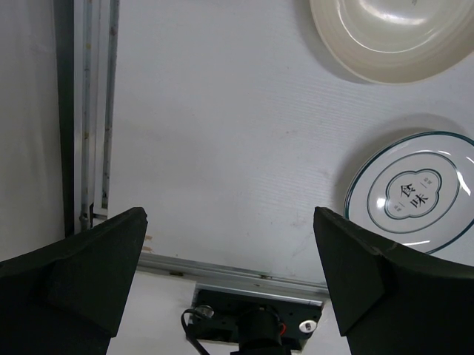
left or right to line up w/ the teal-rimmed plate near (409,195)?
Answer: The teal-rimmed plate? right.
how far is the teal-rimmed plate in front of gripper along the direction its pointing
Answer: The teal-rimmed plate is 0.135 metres ahead.
